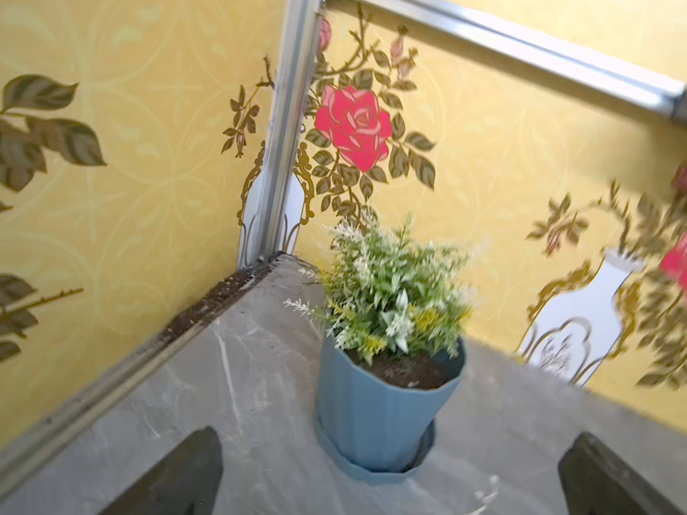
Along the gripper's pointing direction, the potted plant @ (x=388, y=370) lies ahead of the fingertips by 6.3 inches.
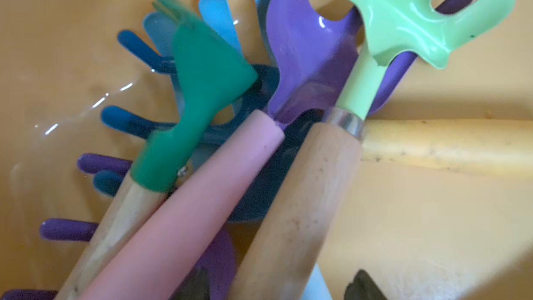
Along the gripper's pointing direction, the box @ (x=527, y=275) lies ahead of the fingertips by 1.0 inches.
